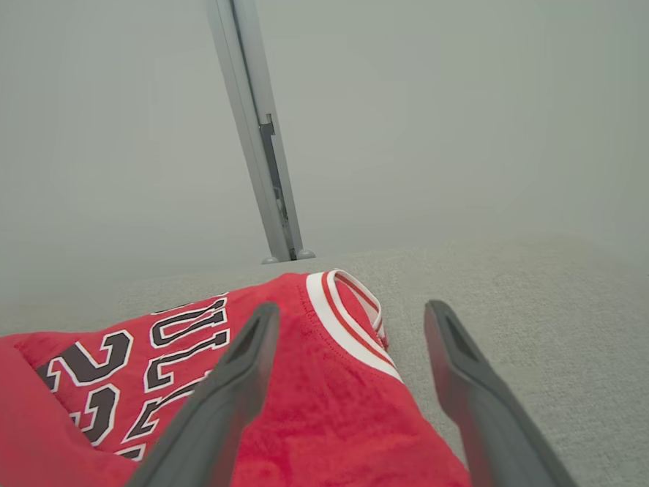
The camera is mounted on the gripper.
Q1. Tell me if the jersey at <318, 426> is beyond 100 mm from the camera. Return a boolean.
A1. true

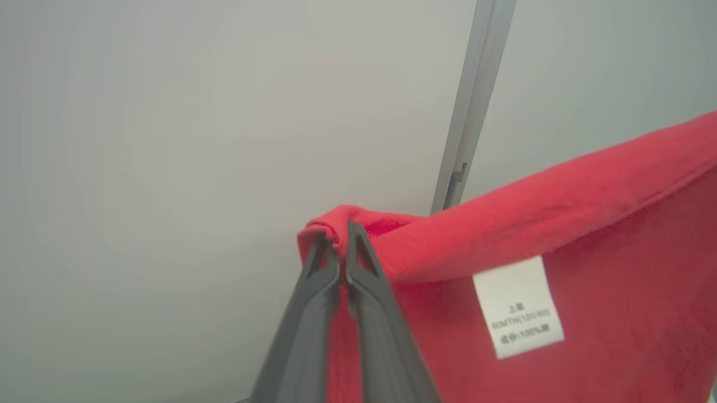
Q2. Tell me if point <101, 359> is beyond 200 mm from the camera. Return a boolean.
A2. true

